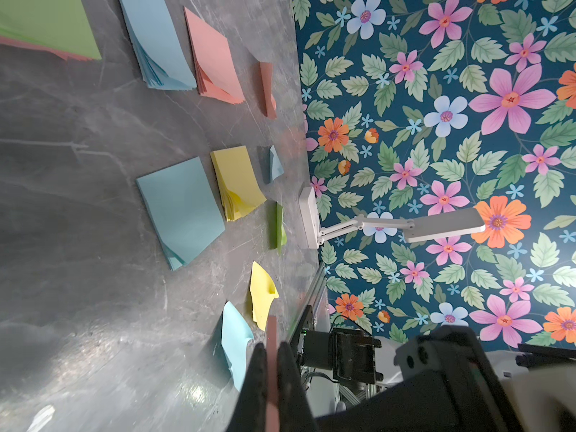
Operator: Is point (31,197) set back farther from the camera than point (409,14)? Answer in JSON.
Robot: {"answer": false}
Operator: Camera distance of point (288,62), in centimeters? Answer in JSON.
Robot: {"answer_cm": 55.0}
Operator: Is point (475,116) more in the foreground than point (435,415)? Answer in JSON.
Robot: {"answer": false}
Operator: Please give distance of point (288,62) from point (544,27). [centimeters] Answer in JSON.
Robot: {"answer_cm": 52.4}
